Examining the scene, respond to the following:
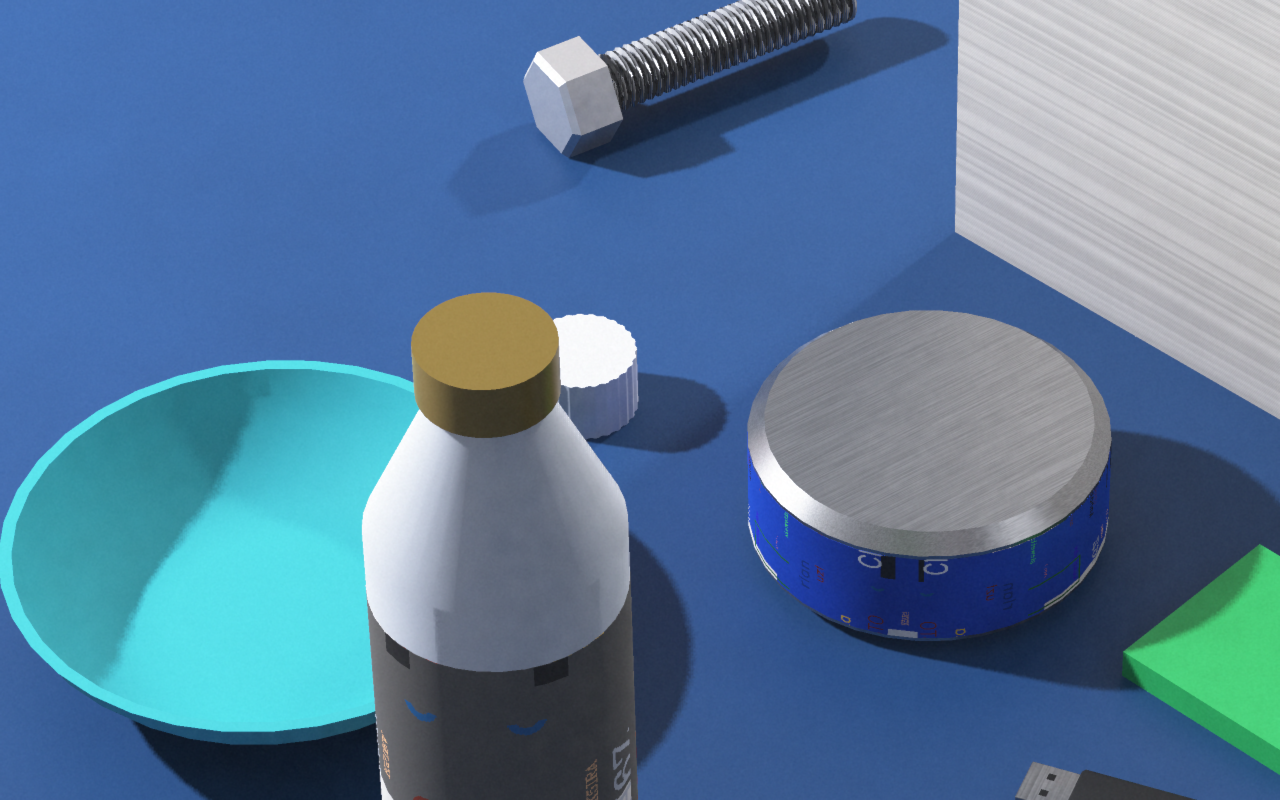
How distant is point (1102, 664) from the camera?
51.73 inches

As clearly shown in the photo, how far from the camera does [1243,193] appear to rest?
134.1 centimetres

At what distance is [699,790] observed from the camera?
128.7cm

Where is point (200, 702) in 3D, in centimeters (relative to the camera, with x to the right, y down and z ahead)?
(-10.1, 6.9, 130.6)

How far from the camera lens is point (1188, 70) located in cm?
133.2

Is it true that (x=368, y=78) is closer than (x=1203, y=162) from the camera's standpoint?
No

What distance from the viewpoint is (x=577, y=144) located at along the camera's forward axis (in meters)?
1.448

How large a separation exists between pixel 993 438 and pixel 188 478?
0.632 feet

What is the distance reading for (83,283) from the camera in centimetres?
142.3

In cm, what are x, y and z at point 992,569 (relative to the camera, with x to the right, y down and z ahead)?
(8.1, 3.9, 130.3)

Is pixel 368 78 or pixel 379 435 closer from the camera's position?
pixel 379 435

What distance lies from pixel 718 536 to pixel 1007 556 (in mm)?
81

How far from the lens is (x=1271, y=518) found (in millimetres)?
1349

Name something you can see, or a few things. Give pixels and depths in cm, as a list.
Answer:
- bolt [660,63]: 145.7 cm
- can [928,475]: 131.2 cm

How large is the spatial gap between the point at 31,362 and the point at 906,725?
24.8 cm

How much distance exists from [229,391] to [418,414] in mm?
196

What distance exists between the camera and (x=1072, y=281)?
140.6 cm
